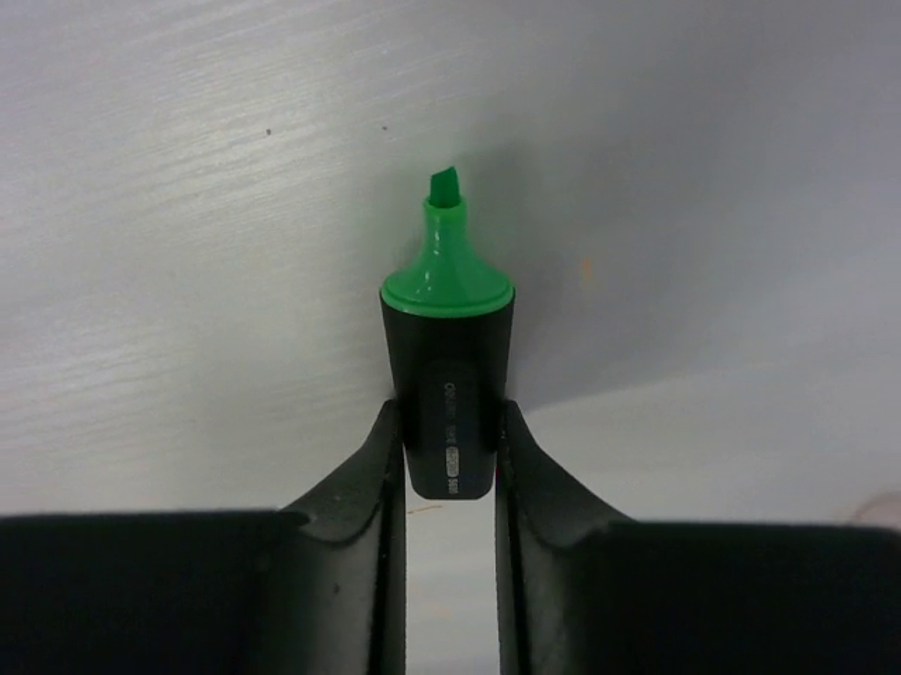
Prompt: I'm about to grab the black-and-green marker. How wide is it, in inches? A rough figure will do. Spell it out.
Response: One inch.

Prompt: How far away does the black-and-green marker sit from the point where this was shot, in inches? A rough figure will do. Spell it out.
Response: Four inches.

